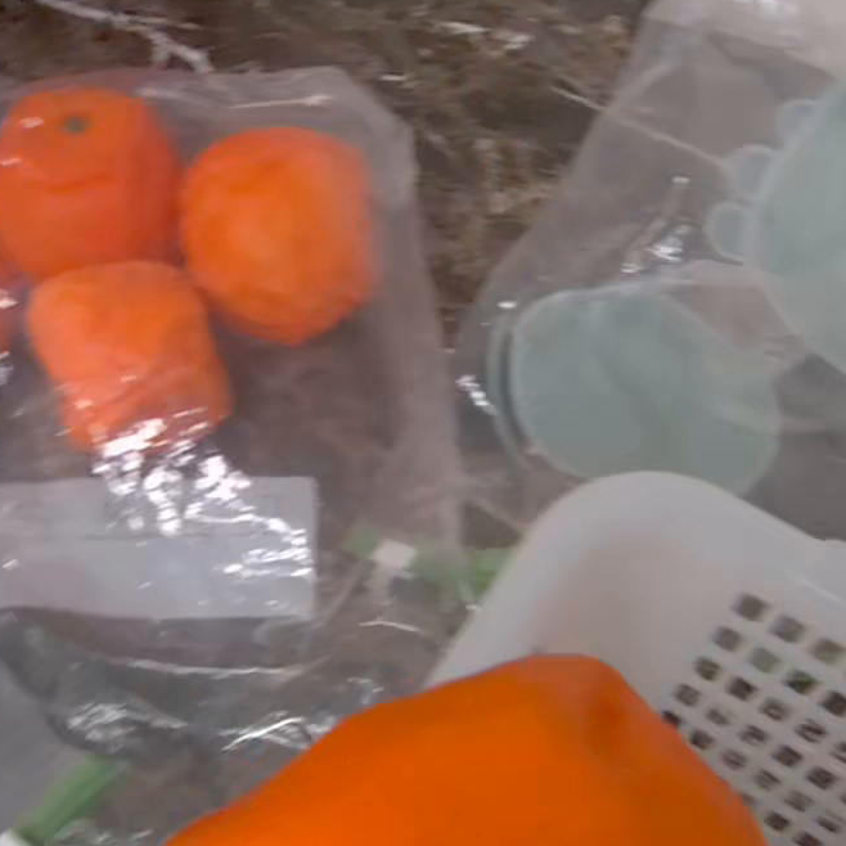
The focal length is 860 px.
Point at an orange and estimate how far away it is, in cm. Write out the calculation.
Location: (278, 221)
Opposite edges: (183, 244), (371, 227)
Size in pixels = sqrt((371 - 183)^2 + (244 - 227)^2) = 189 px
True size ≈ 6.7 cm
Distance from the camera = focal length * true size / size in pixels = 860 * 6.7 / 189 = 30.5 cm
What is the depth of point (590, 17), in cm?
47.5
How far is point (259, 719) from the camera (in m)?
0.281
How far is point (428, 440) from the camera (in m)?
0.336
